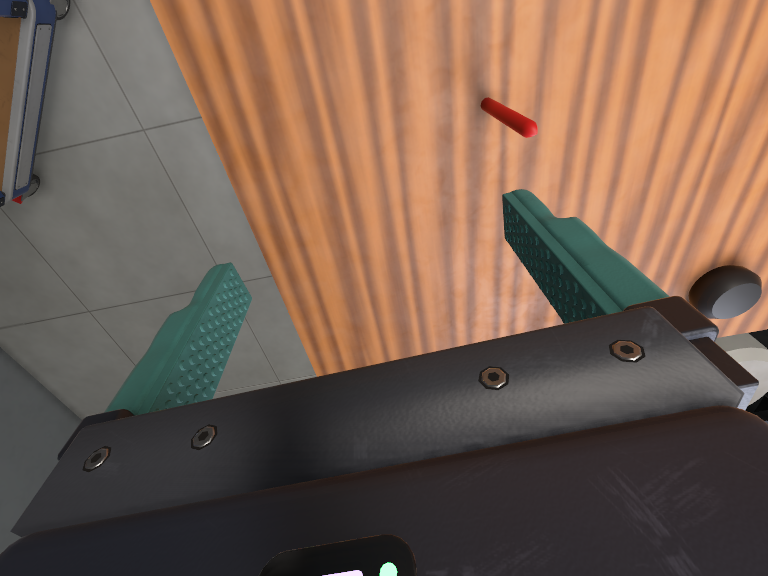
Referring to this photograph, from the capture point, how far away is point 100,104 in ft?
3.579

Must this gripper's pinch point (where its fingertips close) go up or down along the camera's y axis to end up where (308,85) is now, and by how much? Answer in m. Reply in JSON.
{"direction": "up", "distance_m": 0.226}

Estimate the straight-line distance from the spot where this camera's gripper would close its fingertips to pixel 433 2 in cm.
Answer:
39.0

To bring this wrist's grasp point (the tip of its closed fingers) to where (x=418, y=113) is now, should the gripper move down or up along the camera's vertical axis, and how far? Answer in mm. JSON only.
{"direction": "up", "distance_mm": 204}

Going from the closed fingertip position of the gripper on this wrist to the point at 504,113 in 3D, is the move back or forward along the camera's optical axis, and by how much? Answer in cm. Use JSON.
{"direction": "forward", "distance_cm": 23.7}

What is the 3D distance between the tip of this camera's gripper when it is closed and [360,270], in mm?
443

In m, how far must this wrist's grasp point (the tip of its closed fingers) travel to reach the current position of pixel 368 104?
0.369

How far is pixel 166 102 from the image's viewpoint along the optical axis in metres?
1.098

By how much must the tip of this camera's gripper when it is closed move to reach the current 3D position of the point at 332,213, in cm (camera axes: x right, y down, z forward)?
(-6.8, -9.2, 38.2)

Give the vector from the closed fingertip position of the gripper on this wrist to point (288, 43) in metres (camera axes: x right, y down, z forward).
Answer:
(-0.101, -0.260, 0.262)

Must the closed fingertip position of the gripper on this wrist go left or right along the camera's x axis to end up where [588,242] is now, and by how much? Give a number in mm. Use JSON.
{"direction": "right", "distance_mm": 64}

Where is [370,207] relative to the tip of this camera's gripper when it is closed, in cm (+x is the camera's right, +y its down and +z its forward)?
(-1.3, -10.1, 38.0)

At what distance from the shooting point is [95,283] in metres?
1.444

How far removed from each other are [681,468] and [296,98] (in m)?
0.495

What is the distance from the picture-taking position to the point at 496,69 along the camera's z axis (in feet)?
1.444

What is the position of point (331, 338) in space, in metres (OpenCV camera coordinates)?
(-0.097, 0.093, 0.675)

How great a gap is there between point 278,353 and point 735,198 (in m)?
1.613

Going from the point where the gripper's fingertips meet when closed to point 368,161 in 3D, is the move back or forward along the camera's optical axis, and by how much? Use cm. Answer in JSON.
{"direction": "forward", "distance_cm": 34.2}

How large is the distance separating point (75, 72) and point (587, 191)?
4.466ft

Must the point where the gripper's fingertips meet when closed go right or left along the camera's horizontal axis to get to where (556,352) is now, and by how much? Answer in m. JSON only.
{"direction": "right", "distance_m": 0.035}
